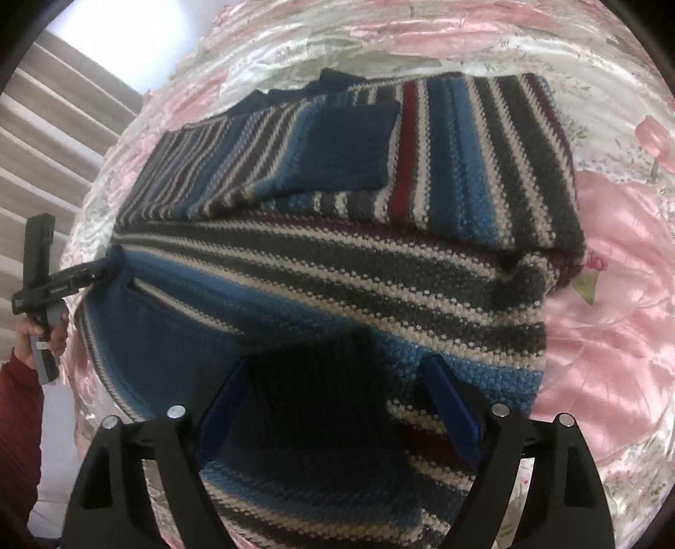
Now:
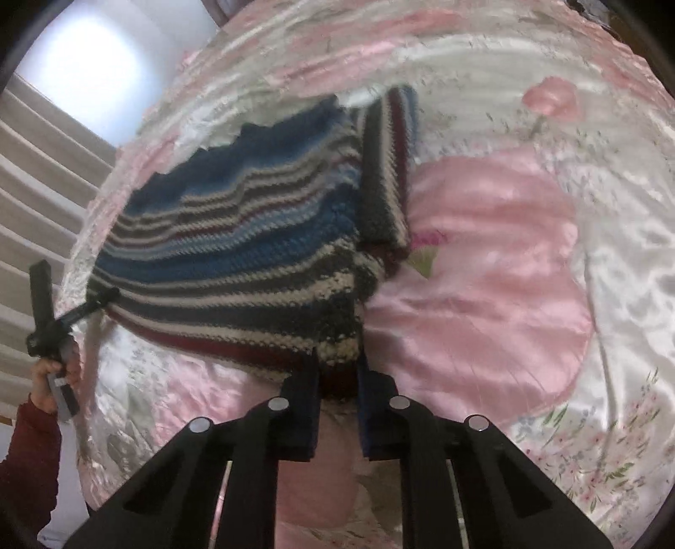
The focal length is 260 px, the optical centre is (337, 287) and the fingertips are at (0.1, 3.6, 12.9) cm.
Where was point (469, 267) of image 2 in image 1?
[624, 301]
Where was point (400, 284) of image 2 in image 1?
[564, 305]
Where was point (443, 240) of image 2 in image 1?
[601, 265]
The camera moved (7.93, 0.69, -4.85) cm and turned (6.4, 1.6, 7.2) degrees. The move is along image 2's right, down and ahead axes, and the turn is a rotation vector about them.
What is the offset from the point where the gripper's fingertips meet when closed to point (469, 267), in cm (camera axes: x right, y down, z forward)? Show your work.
In image 1: (624, 301)
Lens distortion: too large to triangulate
Estimated depth ≈ 12.4 cm
Right of the camera ≈ 7.0 cm
Down from the camera ≈ -1.1 cm
From the fingertips = (right, down, depth) − fingertips = (7.0, -1.1, 12.4) − (0.1, 3.6, 12.9) = (6.9, -4.7, -0.5) cm
Would closing now pinch that exact spot? no
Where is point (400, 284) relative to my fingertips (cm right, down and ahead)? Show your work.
In image 1: (564, 305)
Lens distortion: too large to triangulate
Estimated depth ≈ 14.2 cm
Right of the camera = (x − centre x) × depth / focal length = (400 − 337) × 14.2 / 260 = 3.4 cm
Down from the camera = (y − centre y) × depth / focal length = (284 − 287) × 14.2 / 260 = -0.2 cm
From the fingertips = (right, down, depth) − fingertips = (3.4, -0.2, 14.2) − (0.1, 3.6, 12.9) = (3.3, -3.8, 1.3) cm
Would closing now pinch that exact spot? no
